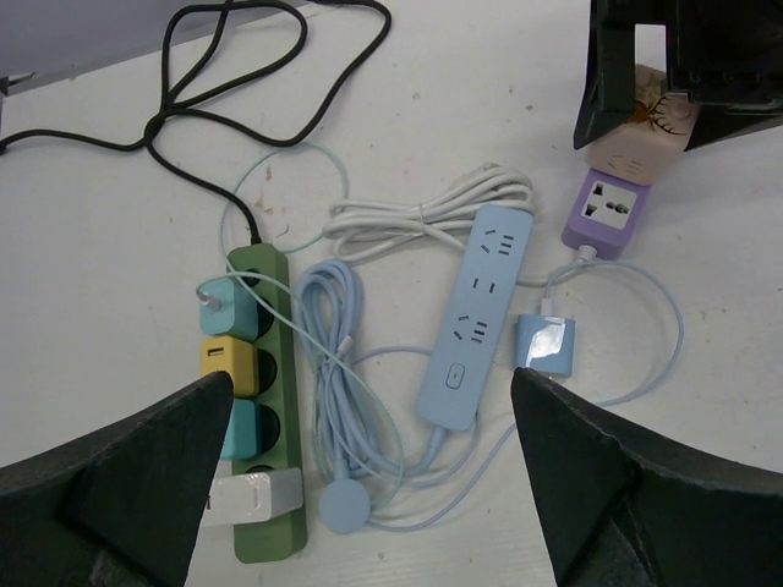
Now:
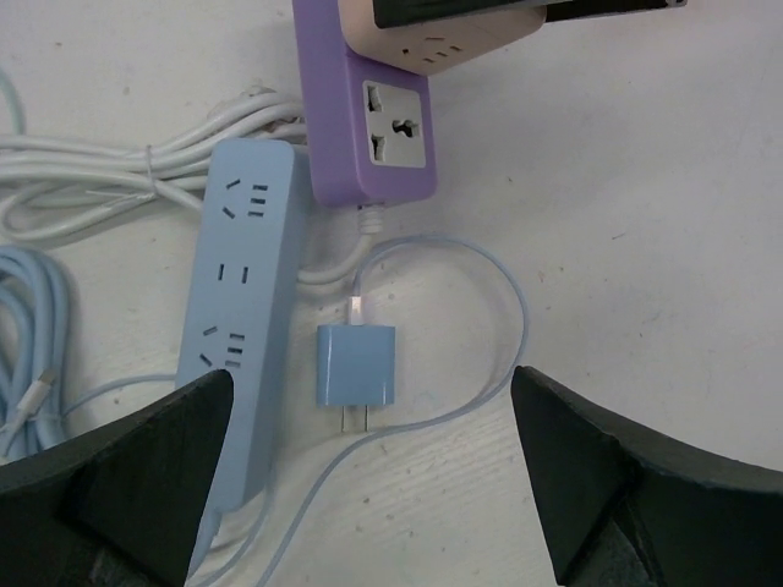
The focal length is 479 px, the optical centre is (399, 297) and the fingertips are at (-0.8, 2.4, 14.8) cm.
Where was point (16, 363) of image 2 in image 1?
[330, 329]
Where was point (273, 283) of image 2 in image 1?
[509, 294]
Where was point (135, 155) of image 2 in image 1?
[412, 209]
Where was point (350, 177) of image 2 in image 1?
[566, 222]
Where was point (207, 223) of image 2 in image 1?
[469, 253]
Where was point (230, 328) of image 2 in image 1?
[477, 318]
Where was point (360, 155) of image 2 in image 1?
[574, 211]
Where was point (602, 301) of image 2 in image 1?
[763, 339]
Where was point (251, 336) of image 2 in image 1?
[491, 325]
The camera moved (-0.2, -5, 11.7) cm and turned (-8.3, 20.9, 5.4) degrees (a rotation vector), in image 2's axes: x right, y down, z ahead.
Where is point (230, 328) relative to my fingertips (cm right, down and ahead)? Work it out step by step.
In image 1: (477, 318)
Lens distortion: small
Without the rotation = (477, 318) rotated by (8.3, -20.9, -5.4) degrees = (298, 249)
Parallax in y = 249 − 328 = -79 px
Pixels from centre = 249 − 297 = -48 px
Depth = (focal length × move down − pixels from centre × move ahead) ÷ parallax = (479 × (-5) − (-48) × 11.7) ÷ (-79) = (-2395 − (-561.6)) ÷ (-79) = -1833.4 ÷ (-79) = 23.2 cm
Right of the camera = (x − centre x) × depth ÷ focal length = (230 − 399) × 23.2 ÷ 479 = -8.2 cm
Down from the camera = (y − centre y) × depth ÷ focal length = (328 − 297) × 23.2 ÷ 479 = 1.5 cm
From the fingertips = (right, down, depth) − fingertips = (-8.2, 1.5, 23.2) − (-0.8, 2.4, 14.8) = (-7.4, -0.9, 8.4) cm
Would the fingertips close on that exact spot? no
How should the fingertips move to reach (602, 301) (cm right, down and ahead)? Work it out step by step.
In image 1: (763, 339)
Lens distortion: too large to triangulate
Estimated depth ≈ 30.7 cm
Right of the camera = (x − centre x) × depth ÷ focal length = (602 − 399) × 30.7 ÷ 479 = 13.0 cm
Down from the camera = (y − centre y) × depth ÷ focal length = (301 − 297) × 30.7 ÷ 479 = 0.3 cm
From the fingertips = (right, down, depth) − fingertips = (13.0, 0.3, 30.7) − (-0.8, 2.4, 14.8) = (13.8, -2.1, 15.9) cm
Would the fingertips close on that exact spot? no
